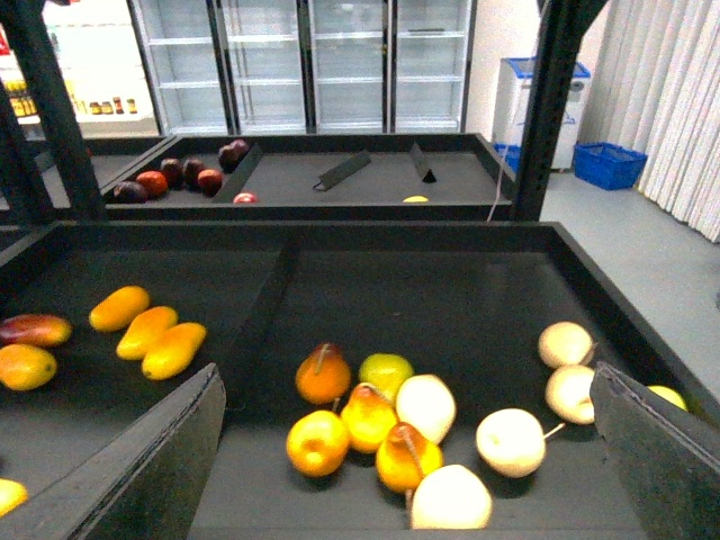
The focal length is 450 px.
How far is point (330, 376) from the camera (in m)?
0.641
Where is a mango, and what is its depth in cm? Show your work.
Pixel: (153, 321)
Endpoints: (120, 357), (168, 307)
Apparent size = sqrt((168 - 120)**2 + (357 - 307)**2) = 69 px
True size ~ 12.0 cm
Depth = focal length * true size / apparent size = 450 * 12.0 / 69 = 78.3 cm
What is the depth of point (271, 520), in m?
0.500
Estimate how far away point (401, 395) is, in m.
0.610
